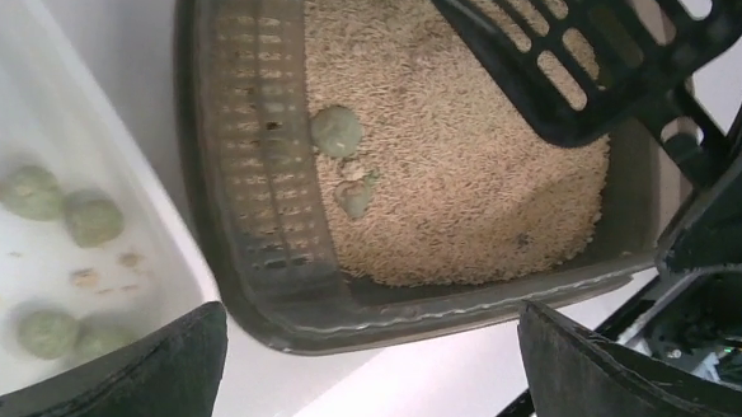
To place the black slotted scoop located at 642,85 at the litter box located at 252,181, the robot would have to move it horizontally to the left in the image.
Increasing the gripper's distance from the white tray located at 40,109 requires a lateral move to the right.
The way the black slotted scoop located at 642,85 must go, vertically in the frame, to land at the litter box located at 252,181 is down.
